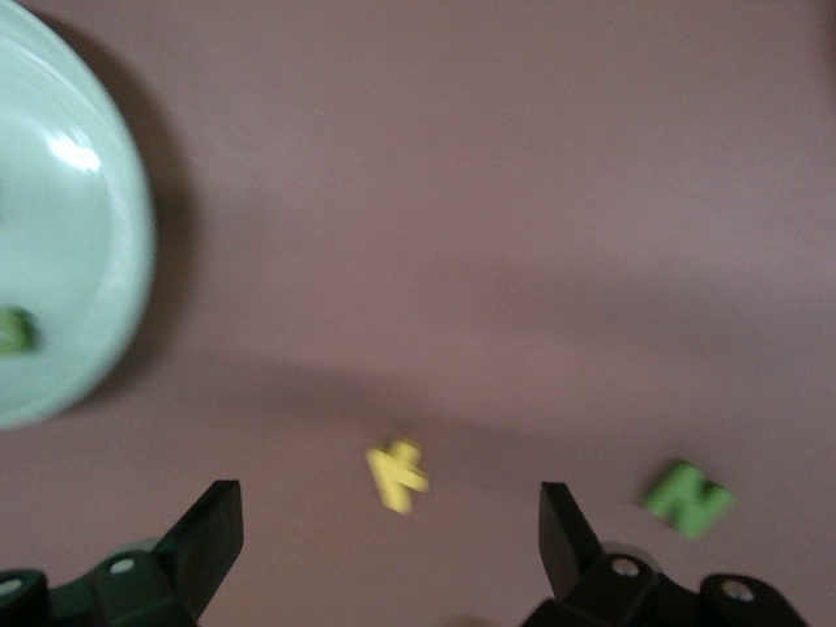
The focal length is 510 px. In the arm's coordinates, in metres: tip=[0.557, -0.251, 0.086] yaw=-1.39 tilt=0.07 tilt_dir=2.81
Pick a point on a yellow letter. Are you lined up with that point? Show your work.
Yellow letter: pixel (397, 472)
Spot straight below the gripper: (408, 414)
Gap right in the image ≈ -0.006 m
Gap up in the image ≈ -0.027 m
Image right, in the arm's axes = (cos(yaw), sin(yaw)) = (cos(-1.39), sin(-1.39)) = (0.180, -0.984)
Image up, in the arm's axes = (-sin(yaw), cos(yaw)) = (0.984, 0.180)
Move = gap right * image right + gap up * image up = -0.006 * (0.180, -0.984) + (-0.027) * (0.984, 0.180) = (-0.028, 0.001) m
Target = tip + move = (0.557, -0.251) + (-0.028, 0.001) = (0.529, -0.250) m
Length of the move = sqrt((-0.028)^2 + 0.001^2) = 0.028 m
Lined up (within 0.02 m)? 0.028 >= 0.02, so no
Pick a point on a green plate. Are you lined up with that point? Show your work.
Green plate: pixel (64, 196)
Spot straight below the gripper: (408, 414)
Gap right in the image ≈ -0.160 m
Gap up in the image ≈ 0.111 m
Image right, in the arm's axes = (cos(yaw), sin(yaw)) = (cos(-1.39), sin(-1.39)) = (0.180, -0.984)
Image up, in the arm's axes = (-sin(yaw), cos(yaw)) = (0.984, 0.180)
Move = gap right * image right + gap up * image up = -0.160 * (0.180, -0.984) + 0.111 * (0.984, 0.180) = (0.080, 0.177) m
Target = tip + move = (0.557, -0.251) + (0.080, 0.177) = (0.637, -0.074) m
Length of the move = sqrt(0.080^2 + 0.177^2) = 0.194 m
Lined up (within 0.02 m)? 0.194 >= 0.02, so no
